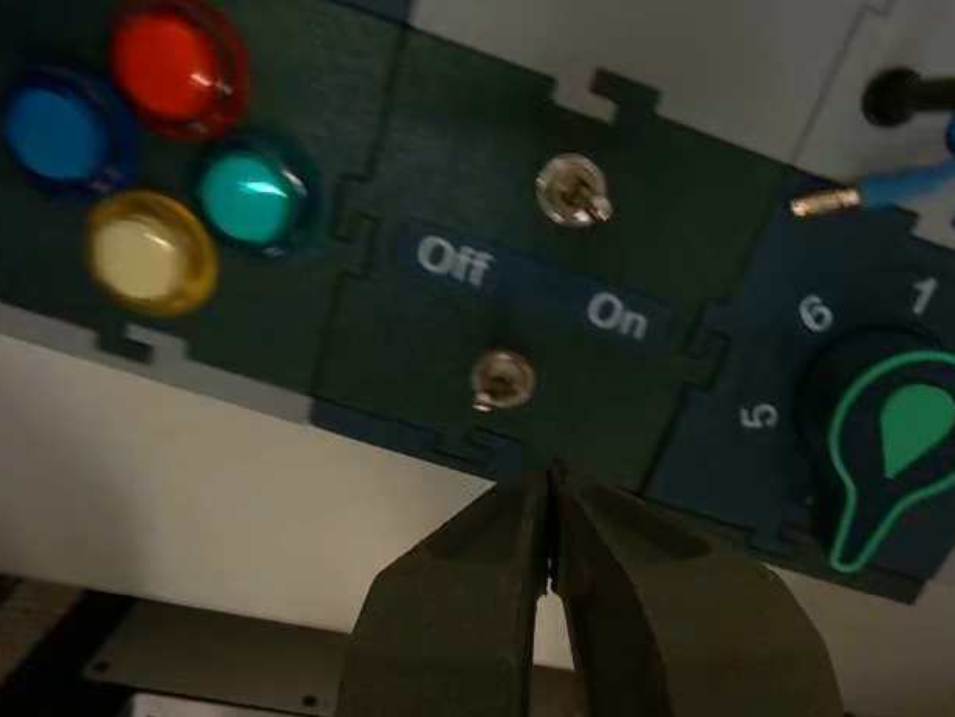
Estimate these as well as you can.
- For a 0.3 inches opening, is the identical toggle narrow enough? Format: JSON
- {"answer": false}
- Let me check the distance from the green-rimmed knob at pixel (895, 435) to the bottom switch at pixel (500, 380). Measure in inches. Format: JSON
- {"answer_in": 4.1}
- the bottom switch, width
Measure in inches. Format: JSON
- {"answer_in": 0.7}
